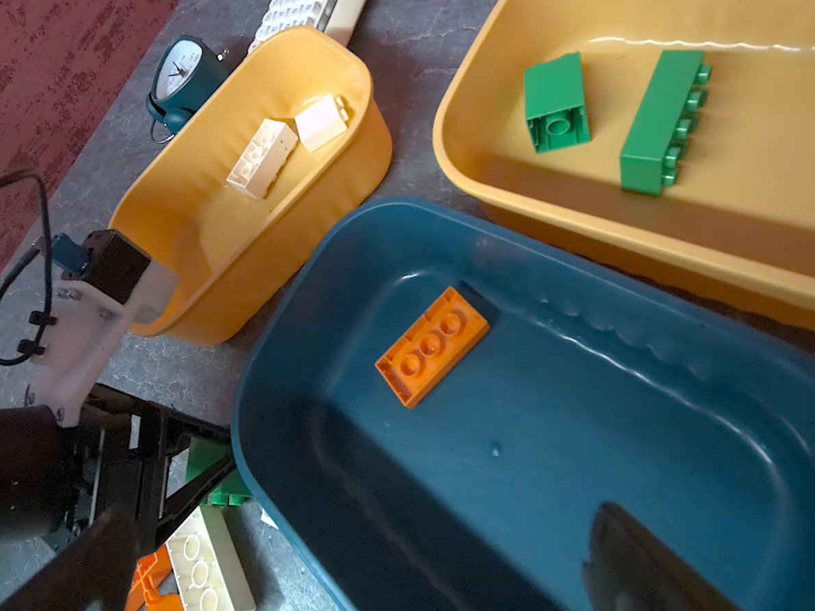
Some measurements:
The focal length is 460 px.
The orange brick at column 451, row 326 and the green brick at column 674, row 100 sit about 15.5 cm from each other.
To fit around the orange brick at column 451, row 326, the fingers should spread 3.5 cm.
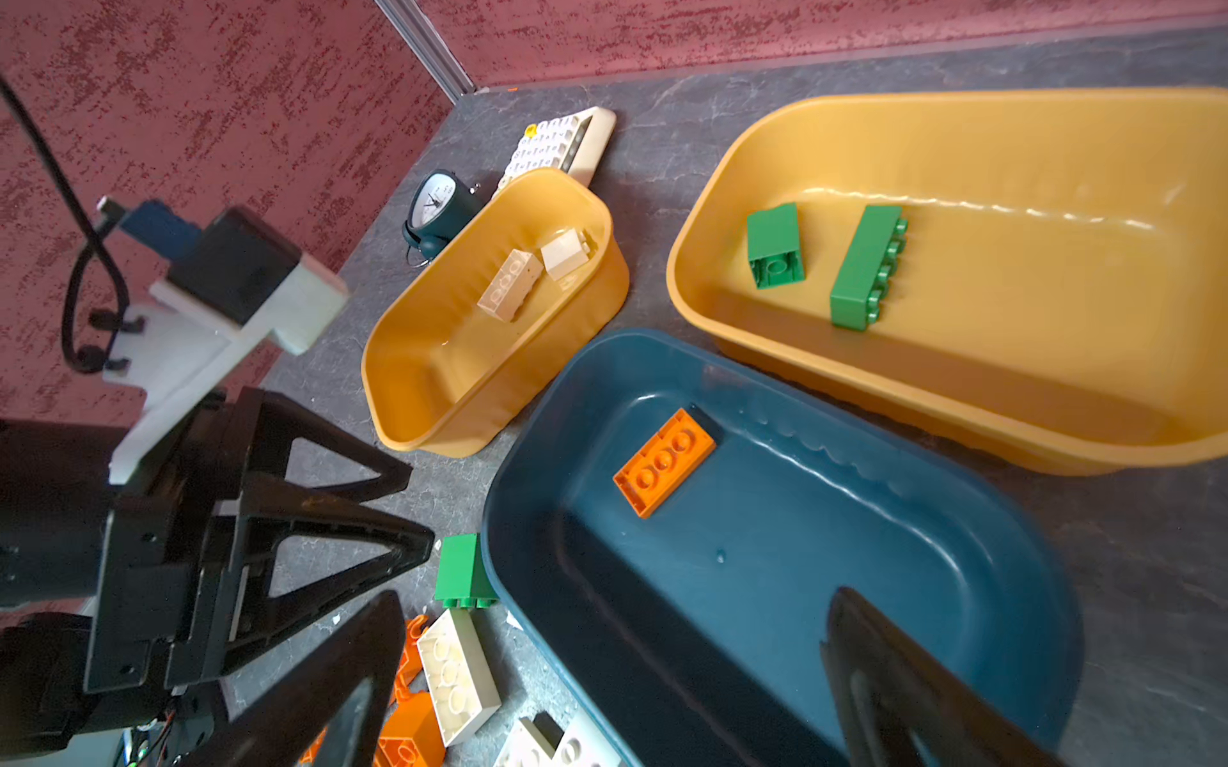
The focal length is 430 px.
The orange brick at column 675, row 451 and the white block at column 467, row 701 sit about 19.3 cm from each other.
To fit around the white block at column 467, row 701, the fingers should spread 4.3 cm.
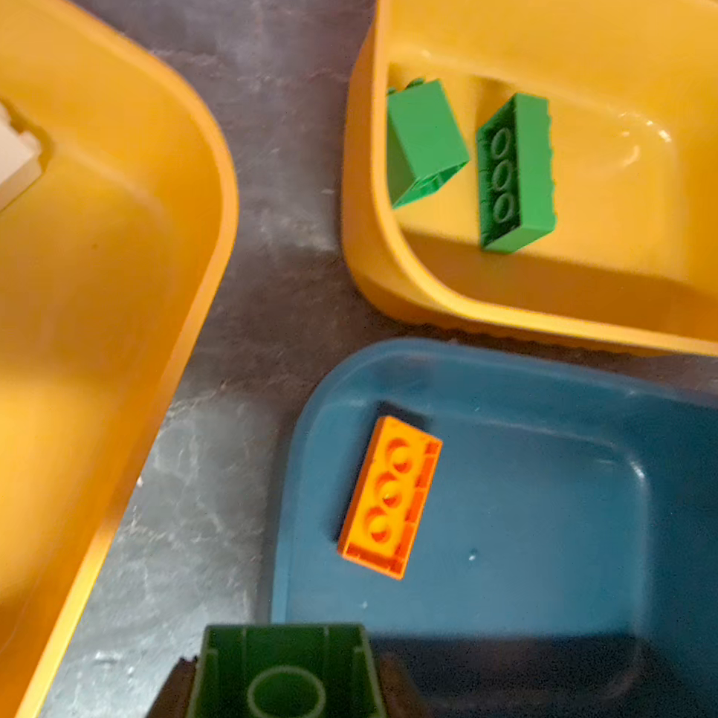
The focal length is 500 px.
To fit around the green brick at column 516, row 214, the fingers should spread 3.6 cm.
